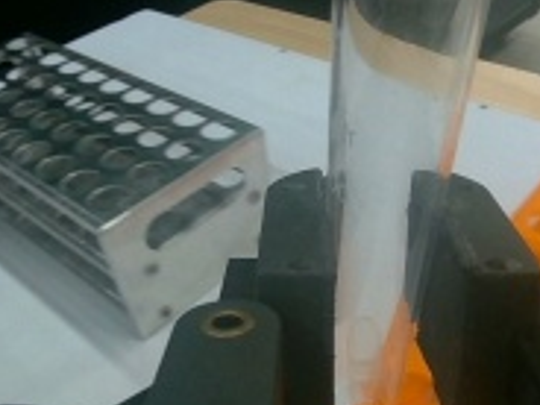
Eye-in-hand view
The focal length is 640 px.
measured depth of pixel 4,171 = 35 cm
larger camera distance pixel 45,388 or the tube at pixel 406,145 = pixel 45,388
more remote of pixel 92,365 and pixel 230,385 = pixel 92,365
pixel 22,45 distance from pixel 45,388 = 26 cm
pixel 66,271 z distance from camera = 38 cm
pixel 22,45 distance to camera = 47 cm
